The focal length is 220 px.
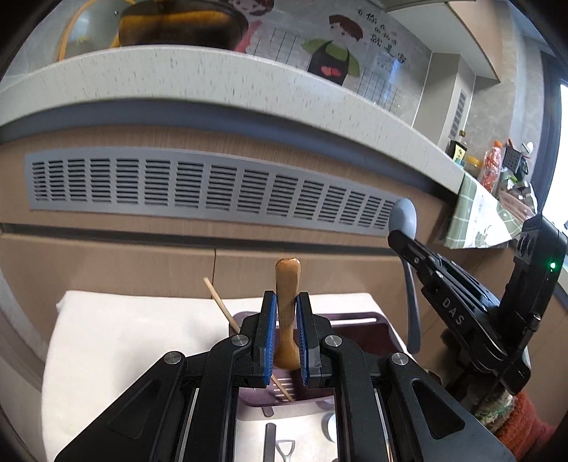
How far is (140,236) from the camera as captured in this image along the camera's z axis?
0.24 meters

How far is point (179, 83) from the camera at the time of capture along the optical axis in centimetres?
13.9

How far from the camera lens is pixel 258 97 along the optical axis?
0.17 m

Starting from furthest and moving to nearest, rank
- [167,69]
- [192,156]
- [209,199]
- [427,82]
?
[427,82], [209,199], [192,156], [167,69]

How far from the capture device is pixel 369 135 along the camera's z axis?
22.5cm

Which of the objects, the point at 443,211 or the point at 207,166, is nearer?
the point at 207,166

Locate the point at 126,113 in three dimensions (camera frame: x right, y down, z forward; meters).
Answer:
(-0.162, -0.129, 0.152)

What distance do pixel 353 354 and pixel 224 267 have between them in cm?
26.0

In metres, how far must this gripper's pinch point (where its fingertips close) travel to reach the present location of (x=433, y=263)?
0.11

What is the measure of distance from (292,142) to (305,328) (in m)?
0.21

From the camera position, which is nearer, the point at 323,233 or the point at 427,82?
the point at 323,233

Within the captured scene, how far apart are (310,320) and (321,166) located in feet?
0.70

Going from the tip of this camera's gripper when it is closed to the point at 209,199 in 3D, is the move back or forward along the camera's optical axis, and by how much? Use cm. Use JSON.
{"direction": "forward", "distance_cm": 10.7}

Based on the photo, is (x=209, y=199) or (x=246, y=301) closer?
(x=209, y=199)

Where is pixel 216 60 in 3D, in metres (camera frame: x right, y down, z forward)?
(-0.061, -0.159, 0.137)

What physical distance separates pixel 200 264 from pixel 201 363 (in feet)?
0.77

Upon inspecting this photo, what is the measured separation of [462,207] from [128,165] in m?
0.57

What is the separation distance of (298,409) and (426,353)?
0.89 m

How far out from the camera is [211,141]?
203 millimetres

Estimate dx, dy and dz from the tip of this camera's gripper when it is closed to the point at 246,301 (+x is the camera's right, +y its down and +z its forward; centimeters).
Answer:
(-6.2, 6.5, 20.9)

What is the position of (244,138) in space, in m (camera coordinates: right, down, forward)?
(-0.043, -0.108, 0.213)

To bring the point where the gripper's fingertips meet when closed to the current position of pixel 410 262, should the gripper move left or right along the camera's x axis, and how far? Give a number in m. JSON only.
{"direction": "right", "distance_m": 0.104}

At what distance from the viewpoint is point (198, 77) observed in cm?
14.2

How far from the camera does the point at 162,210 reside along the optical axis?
22.4cm

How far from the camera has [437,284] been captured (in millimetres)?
116

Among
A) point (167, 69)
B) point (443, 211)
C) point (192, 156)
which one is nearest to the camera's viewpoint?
point (167, 69)

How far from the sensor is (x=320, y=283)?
385 millimetres
